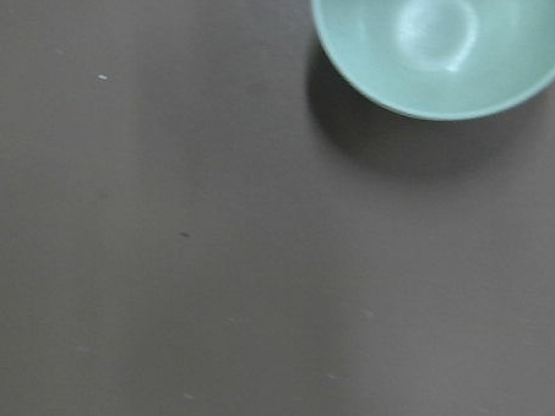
What is the distance between the camera and point (159, 102)? Looks like 34.5 cm.
From this vantage point, how far off is point (14, 88)? Somewhere near 35.4 cm.
I'm checking: point (298, 178) further than 20 cm from the camera? (yes/no) yes
what is distance of point (3, 376) to the camera Looks like 34.3 cm.
